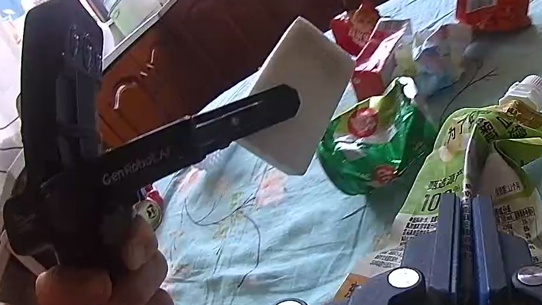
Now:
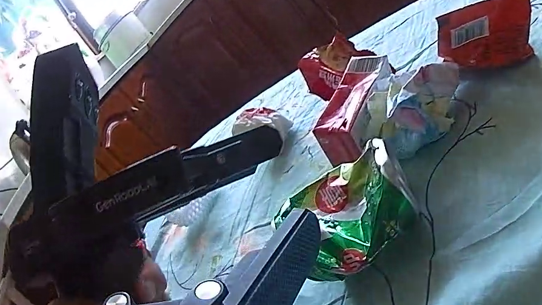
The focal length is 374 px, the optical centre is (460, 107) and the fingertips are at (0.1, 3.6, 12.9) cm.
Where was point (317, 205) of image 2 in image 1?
[350, 131]
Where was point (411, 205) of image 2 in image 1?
[434, 130]
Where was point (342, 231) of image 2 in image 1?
[374, 151]
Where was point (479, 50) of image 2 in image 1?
[488, 16]
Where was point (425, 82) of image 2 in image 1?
[444, 37]
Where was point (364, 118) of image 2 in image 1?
[391, 64]
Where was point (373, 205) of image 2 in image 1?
[403, 129]
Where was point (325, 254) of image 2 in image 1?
[359, 171]
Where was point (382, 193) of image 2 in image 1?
[413, 119]
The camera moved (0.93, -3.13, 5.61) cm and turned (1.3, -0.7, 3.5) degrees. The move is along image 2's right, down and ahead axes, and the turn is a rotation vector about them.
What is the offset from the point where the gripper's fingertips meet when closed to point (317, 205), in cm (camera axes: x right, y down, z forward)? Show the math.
In image 1: (350, 131)
Lens distortion: too large to triangulate
Depth ~ 20.3 cm
Right of the camera ~ -8.4 cm
Down from the camera ~ 5.8 cm
Offset = (right, down, depth) - fingertips = (-8.4, 5.8, 20.3) - (0.1, 3.6, 12.9) = (-8.5, 2.2, 7.4) cm
Would closing now pinch that exact spot? no
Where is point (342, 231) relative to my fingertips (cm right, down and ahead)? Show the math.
In image 1: (374, 151)
Lens distortion: too large to triangulate
Depth ~ 18.3 cm
Right of the camera ~ -6.2 cm
Down from the camera ~ 6.5 cm
Offset = (right, down, depth) - fingertips = (-6.2, 6.5, 18.3) - (0.1, 3.6, 12.9) = (-6.3, 2.9, 5.4) cm
Would closing now pinch that exact spot? no
